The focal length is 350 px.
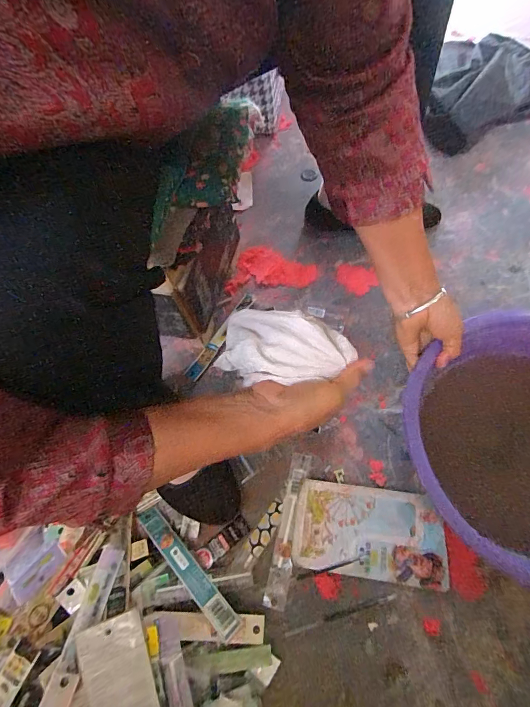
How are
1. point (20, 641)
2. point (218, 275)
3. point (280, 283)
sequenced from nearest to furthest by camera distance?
1. point (20, 641)
2. point (218, 275)
3. point (280, 283)

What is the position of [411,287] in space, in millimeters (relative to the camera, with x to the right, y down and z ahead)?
(150, -68, 358)

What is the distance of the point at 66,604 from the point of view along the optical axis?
385 mm

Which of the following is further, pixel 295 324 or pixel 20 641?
pixel 20 641

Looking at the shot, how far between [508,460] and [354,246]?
396 millimetres

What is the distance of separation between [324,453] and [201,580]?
0.685 ft

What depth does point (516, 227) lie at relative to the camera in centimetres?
59.9

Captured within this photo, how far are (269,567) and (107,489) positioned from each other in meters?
0.280

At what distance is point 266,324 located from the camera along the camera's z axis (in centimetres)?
32.4

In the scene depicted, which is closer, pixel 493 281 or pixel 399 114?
pixel 399 114

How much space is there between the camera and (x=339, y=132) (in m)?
0.280

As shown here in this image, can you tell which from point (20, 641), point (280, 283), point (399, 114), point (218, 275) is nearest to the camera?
point (399, 114)

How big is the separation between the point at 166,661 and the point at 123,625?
0.055 m

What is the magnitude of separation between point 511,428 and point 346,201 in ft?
1.212

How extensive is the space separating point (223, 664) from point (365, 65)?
0.552 m

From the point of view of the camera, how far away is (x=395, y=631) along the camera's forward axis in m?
0.386

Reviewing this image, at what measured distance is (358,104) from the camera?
0.262m

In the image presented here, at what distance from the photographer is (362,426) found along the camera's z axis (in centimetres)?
48.6

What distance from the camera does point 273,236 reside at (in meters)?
0.658

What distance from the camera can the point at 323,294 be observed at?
58.0cm

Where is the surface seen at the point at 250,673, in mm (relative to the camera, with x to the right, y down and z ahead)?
(-15, 341, 376)

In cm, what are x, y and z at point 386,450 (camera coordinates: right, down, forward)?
(16.3, 13.0, 46.8)

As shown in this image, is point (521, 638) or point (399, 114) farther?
point (521, 638)
